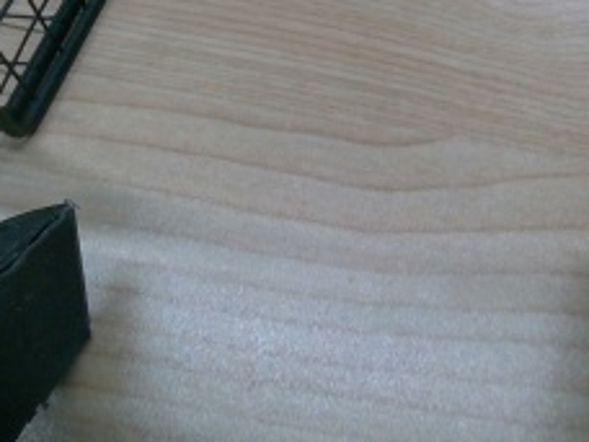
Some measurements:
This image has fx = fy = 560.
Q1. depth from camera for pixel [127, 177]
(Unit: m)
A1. 0.110 meters.

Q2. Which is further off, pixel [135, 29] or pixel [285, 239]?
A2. Pixel [135, 29].

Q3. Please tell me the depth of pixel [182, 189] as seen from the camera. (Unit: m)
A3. 0.109 meters.

